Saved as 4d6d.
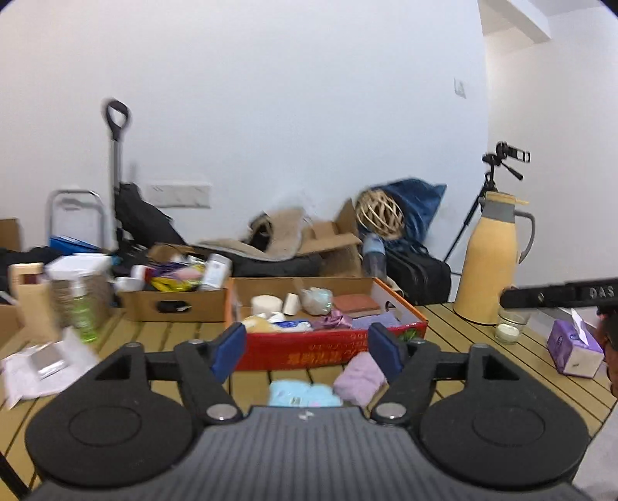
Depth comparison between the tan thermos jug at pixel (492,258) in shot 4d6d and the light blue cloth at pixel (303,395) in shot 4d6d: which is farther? the tan thermos jug
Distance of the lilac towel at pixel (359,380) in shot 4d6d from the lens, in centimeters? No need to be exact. 35 cm
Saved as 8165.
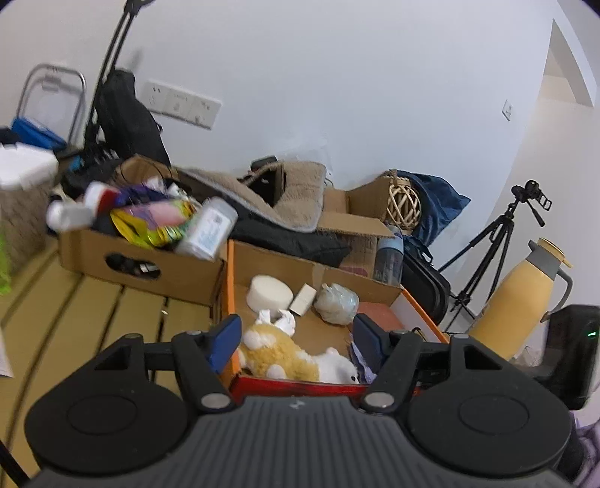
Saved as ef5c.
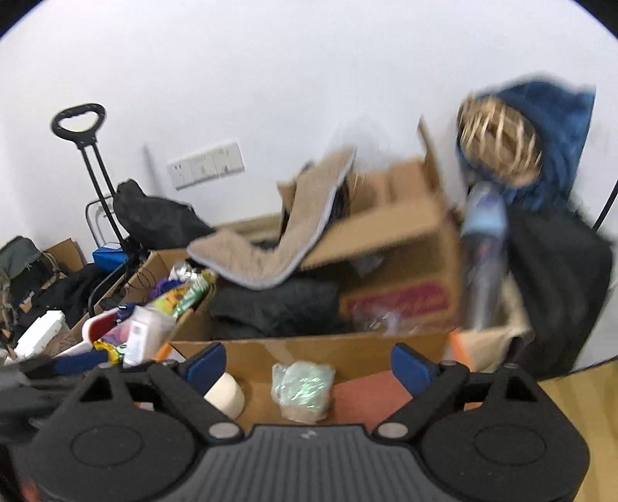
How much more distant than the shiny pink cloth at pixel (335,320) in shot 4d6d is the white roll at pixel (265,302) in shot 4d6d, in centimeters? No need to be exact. 8 cm
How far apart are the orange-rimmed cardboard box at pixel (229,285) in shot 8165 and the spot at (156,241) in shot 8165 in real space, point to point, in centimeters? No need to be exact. 11 cm
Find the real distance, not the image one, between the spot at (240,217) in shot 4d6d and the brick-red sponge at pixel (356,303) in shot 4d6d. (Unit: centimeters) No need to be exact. 67 cm
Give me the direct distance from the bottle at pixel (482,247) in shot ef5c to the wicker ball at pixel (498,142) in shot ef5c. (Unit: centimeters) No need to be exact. 30 cm
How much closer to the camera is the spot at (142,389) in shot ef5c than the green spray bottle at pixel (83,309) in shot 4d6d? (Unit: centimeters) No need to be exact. 31 cm
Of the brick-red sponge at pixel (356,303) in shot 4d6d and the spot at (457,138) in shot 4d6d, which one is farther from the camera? the spot at (457,138) in shot 4d6d
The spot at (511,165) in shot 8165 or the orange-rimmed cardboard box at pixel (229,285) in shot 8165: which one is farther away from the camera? the spot at (511,165) in shot 8165
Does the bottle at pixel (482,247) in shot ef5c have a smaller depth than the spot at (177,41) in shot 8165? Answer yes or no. yes
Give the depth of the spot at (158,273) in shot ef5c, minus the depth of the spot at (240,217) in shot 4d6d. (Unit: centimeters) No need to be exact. -55 cm
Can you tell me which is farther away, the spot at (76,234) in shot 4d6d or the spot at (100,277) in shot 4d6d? the spot at (76,234) in shot 4d6d
